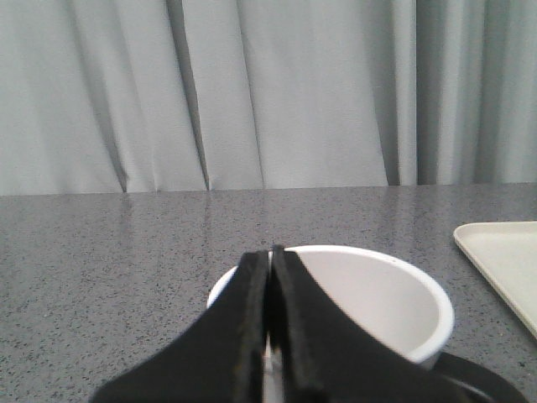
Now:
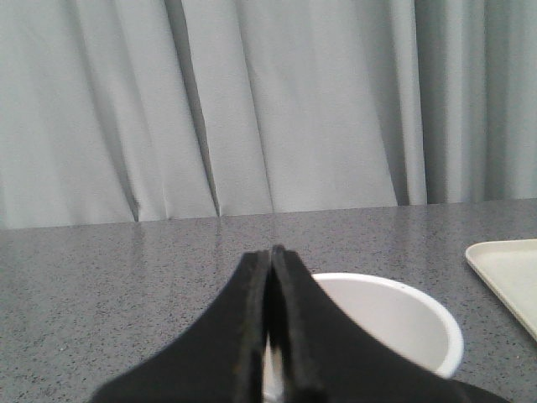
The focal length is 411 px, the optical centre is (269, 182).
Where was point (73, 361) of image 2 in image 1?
[57, 327]
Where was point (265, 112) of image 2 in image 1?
[259, 85]
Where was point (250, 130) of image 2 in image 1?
[243, 104]
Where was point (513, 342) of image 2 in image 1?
[497, 320]
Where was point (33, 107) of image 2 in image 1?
[19, 70]
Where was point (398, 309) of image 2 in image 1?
[388, 282]
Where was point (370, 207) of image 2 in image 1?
[360, 187]
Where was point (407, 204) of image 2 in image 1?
[397, 184]
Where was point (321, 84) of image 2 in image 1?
[317, 59]
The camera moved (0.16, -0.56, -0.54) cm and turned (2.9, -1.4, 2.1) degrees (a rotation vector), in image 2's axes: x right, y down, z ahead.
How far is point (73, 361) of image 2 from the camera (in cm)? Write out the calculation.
Same point in image 1: (57, 327)
Lens distortion: small
Without the rotation = (57, 327) rotated by (-2.9, 1.4, -2.1) degrees = (71, 357)
Shift in y = 357 - 361 = -4 px, too small to triangulate
Estimated depth ≈ 31.5 cm
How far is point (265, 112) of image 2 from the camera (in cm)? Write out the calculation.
Same point in image 1: (259, 85)
Lens distortion: small
Without the rotation = (259, 85) rotated by (-2.9, 1.4, -2.1) degrees = (266, 107)
Shift in y = 107 - 112 = -5 px, too small to triangulate
Estimated depth ≈ 63.5 cm
